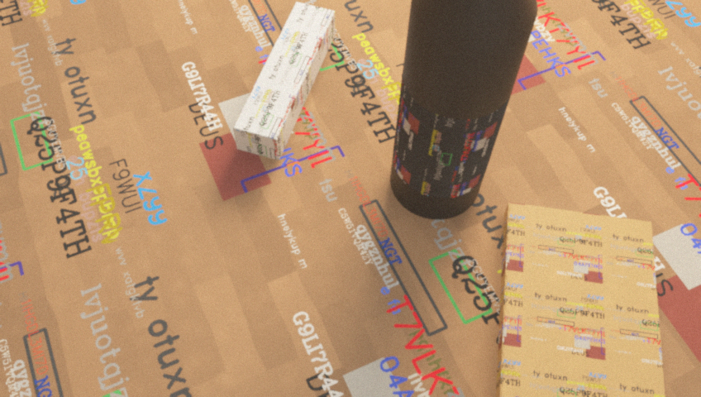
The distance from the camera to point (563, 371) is 0.571 m.
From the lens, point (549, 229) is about 0.640 m away.
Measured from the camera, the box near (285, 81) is 0.705 m away.
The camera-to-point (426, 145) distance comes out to 0.574 m.
